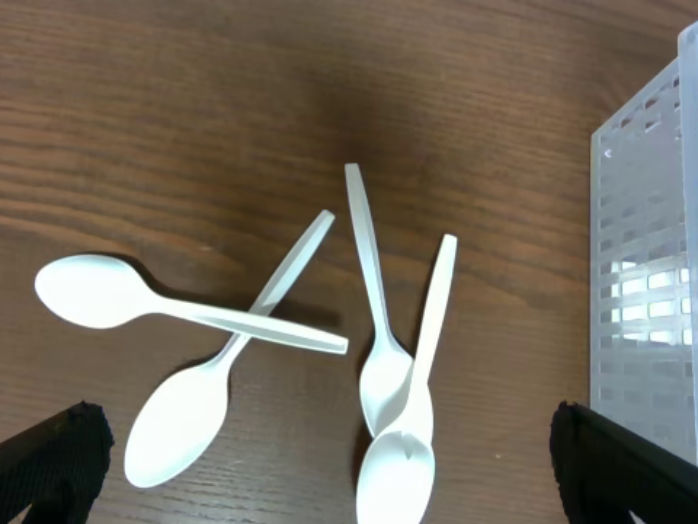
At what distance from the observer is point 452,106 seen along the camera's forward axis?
296mm

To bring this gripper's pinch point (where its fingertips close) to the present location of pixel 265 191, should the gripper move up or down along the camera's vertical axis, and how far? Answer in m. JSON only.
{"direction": "up", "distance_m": 0.074}

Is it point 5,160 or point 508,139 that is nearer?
point 5,160

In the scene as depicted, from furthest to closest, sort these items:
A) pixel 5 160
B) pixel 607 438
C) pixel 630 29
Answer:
1. pixel 630 29
2. pixel 5 160
3. pixel 607 438

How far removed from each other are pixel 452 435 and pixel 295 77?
22.5cm

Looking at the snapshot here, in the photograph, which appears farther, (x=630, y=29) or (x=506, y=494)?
(x=630, y=29)

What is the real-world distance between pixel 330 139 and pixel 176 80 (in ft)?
0.321

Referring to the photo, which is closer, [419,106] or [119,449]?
[119,449]

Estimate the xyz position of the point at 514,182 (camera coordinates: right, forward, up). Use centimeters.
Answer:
(10.0, 29.2, 4.8)

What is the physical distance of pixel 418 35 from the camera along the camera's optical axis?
0.995 ft

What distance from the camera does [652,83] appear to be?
9.88 inches

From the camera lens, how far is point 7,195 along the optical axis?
0.248 m

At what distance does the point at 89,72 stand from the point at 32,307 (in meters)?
0.140

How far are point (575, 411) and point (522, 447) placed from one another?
0.192m

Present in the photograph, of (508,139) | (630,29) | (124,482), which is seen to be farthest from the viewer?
(630,29)

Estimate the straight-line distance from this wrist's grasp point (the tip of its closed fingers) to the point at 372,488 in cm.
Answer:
14.7

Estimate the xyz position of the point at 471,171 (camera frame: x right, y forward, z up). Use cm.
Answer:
(7.4, 28.9, 5.5)

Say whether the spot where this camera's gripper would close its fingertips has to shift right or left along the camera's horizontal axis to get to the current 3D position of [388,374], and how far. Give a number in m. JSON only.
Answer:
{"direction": "right", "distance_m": 0.026}

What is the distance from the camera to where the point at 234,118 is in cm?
27.5

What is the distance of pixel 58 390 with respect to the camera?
232 millimetres

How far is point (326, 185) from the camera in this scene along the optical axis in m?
0.274

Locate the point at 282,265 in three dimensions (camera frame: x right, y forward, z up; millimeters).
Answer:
(-37, 261, -2)

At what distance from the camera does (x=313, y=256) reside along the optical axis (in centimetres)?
26.5

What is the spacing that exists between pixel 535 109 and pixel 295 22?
161 millimetres

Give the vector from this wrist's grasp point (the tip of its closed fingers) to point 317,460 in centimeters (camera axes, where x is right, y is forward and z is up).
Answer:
(-1.1, 14.8, -6.9)

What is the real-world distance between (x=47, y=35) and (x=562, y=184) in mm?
323

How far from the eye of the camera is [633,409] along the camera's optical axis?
0.235 metres
